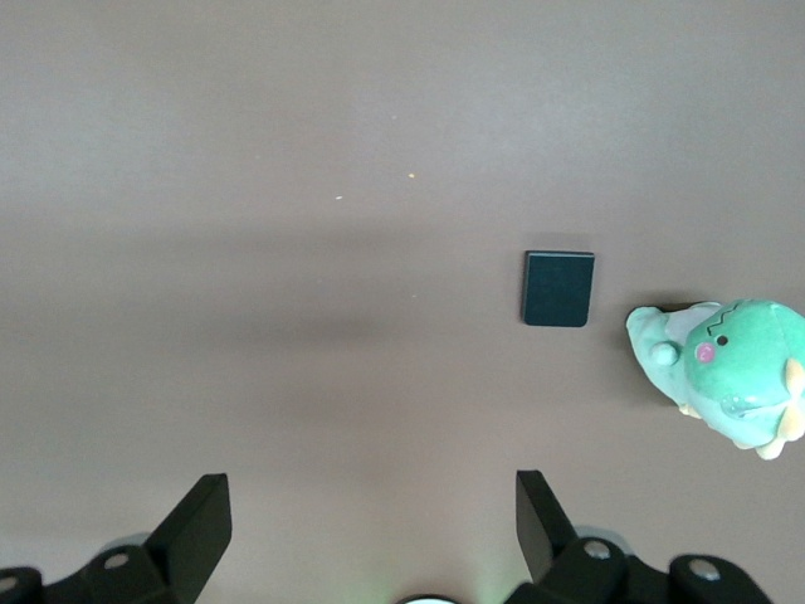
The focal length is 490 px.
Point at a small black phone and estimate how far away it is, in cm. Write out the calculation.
Location: (557, 288)
Edges: (556, 325), (558, 251)
Apparent size = √((558 − 556)² + (325 − 251)²) = 74 px
Actual size ≈ 8.5 cm
Depth = focal length × actual size / apparent size = 490 × 8.5 / 74 = 56.3 cm
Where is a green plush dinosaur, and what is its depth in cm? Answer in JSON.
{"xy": [730, 373], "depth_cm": 39.2}
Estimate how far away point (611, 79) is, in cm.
48.4
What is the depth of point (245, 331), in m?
0.58
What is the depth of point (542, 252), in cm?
53.4
